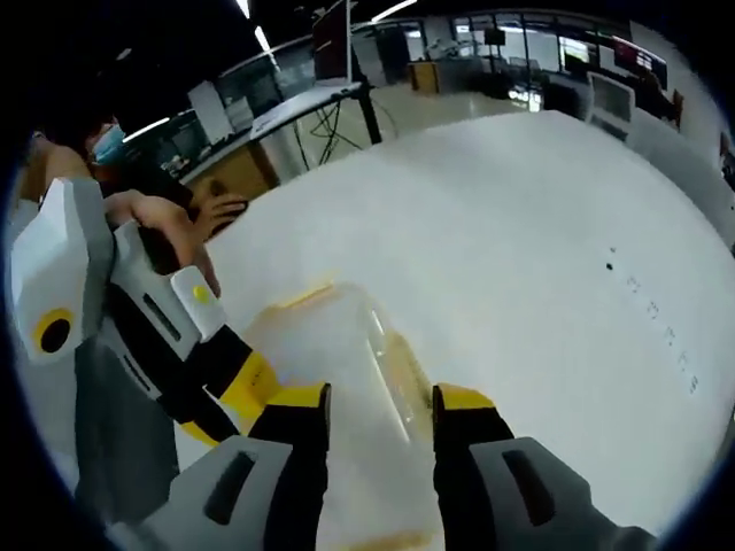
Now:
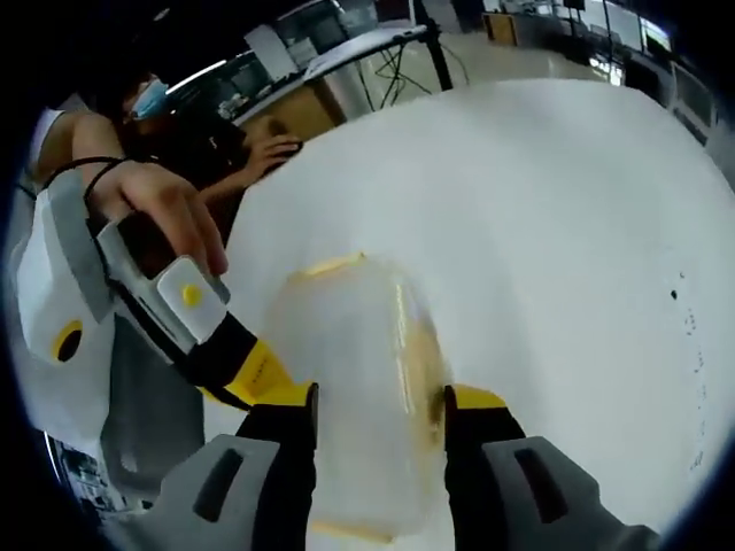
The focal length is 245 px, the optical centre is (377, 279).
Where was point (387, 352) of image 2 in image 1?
[372, 360]
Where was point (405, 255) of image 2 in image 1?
[369, 278]
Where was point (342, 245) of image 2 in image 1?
[308, 279]
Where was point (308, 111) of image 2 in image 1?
[246, 174]
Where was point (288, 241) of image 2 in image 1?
[253, 285]
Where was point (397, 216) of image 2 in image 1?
[355, 248]
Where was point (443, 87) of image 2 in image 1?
[373, 141]
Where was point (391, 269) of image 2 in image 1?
[358, 291]
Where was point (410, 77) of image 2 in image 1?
[342, 135]
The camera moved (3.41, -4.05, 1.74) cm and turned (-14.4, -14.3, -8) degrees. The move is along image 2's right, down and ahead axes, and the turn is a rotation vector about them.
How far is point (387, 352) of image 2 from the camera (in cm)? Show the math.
Same point in image 1: (372, 360)
Lens distortion: small
Without the rotation = (372, 360) rotated by (14.4, 14.3, 8) degrees = (426, 299)
Disparity in y = 299 - 352 = -53 px
Pixels from centre = 299 - 279 = 20 px
Depth = (focal length * move down - pixels from centre * move ahead) / disparity = (245 * (-4.05) - 20 * 1.74) / (-53) = (-992.25 - 34.8) / (-53) = -1027.05 / (-53) = 19.4 cm
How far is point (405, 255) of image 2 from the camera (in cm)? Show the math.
Same point in image 1: (369, 278)
Lens distortion: small
Without the rotation = (369, 278) rotated by (14.4, 14.3, 8) degrees = (437, 217)
Disparity in y = 217 - 255 = -38 px
Pixels from centre = 217 - 279 = -62 px
Depth = (focal length * move down - pixels from centre * move ahead) / disparity = (245 * (-4.05) - (-62) * 1.74) / (-38) = (-992.25 - (-107.88)) / (-38) = -884.37 / (-38) = 23.3 cm
